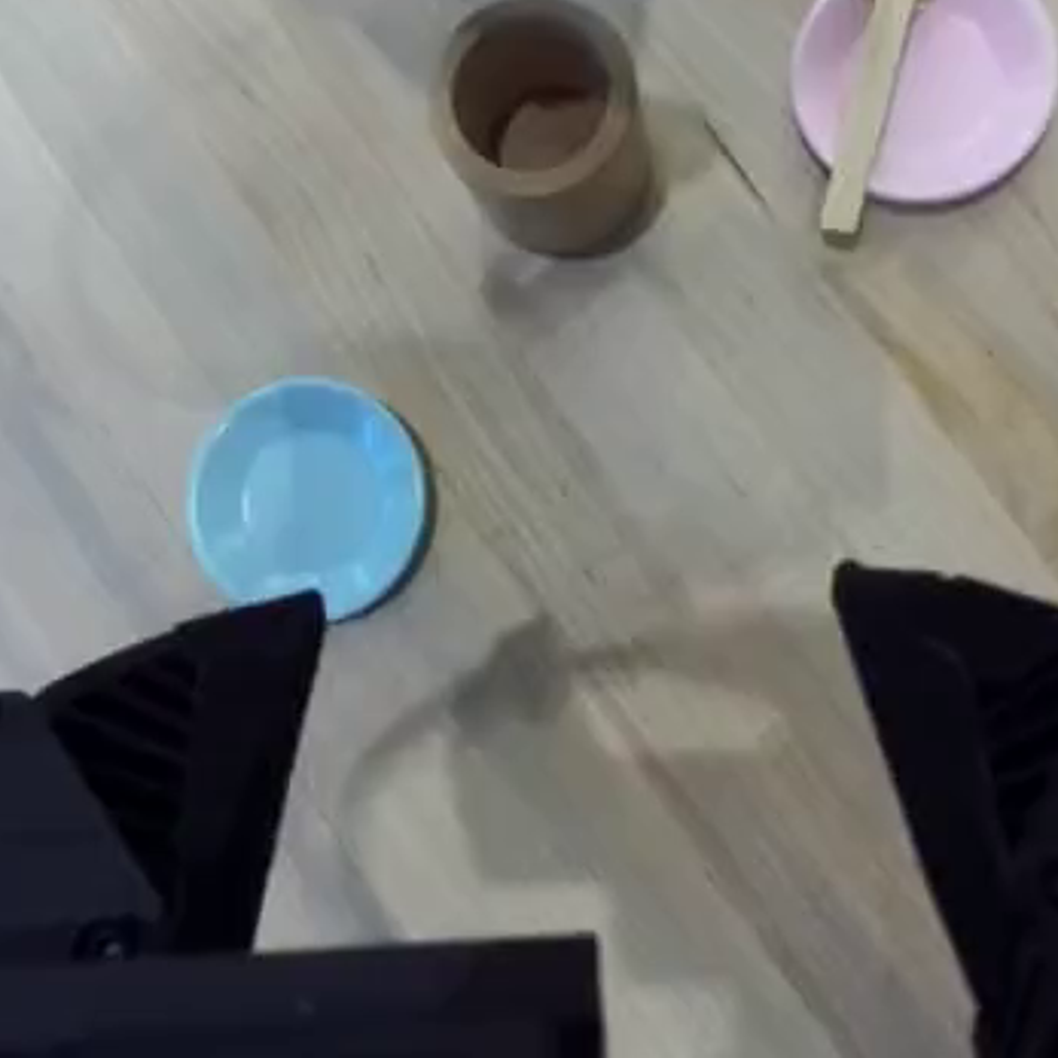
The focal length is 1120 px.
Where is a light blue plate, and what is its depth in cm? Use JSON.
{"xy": [309, 498], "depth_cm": 36.3}
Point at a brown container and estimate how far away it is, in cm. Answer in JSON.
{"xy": [544, 120], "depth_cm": 35.9}
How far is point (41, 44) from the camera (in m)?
0.390
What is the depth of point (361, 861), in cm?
35.6
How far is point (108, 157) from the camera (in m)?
0.384
